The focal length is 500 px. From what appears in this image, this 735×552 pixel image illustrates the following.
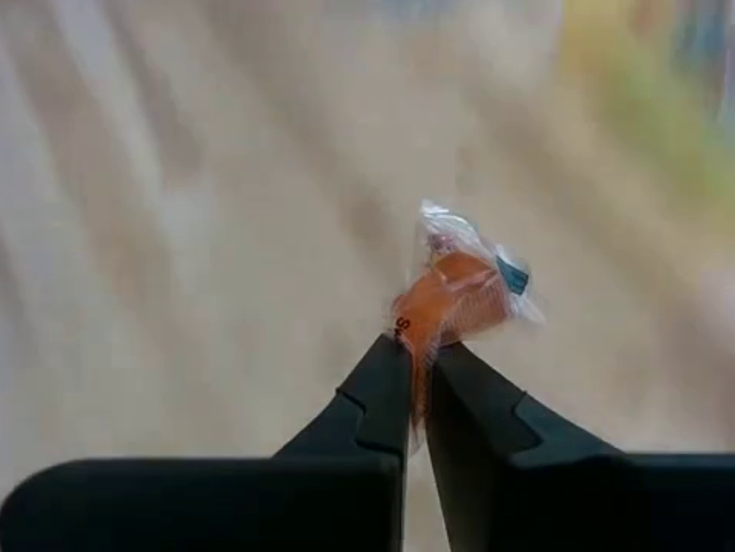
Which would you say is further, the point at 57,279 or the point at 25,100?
the point at 25,100

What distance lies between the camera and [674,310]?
9.58 inches

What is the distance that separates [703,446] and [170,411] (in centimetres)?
25.4

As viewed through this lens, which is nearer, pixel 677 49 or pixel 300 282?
pixel 300 282

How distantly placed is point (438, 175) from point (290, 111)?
0.326ft

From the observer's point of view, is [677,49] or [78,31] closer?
[677,49]

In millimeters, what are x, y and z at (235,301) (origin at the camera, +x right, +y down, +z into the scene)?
(-70, 13, 266)

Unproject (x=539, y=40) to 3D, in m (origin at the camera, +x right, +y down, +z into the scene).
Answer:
(0.105, -0.144, 0.301)

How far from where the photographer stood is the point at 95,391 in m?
0.257

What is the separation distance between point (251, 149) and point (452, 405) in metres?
0.249

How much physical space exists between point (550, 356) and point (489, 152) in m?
0.118

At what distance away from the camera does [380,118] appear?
0.963 feet

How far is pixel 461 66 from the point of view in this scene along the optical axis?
0.300 metres

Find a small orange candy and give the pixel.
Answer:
(461, 289)

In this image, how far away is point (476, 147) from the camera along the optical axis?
0.282 metres

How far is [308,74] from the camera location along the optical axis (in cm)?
30.9

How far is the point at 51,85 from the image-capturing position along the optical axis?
0.324m

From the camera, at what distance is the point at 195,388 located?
0.253 m
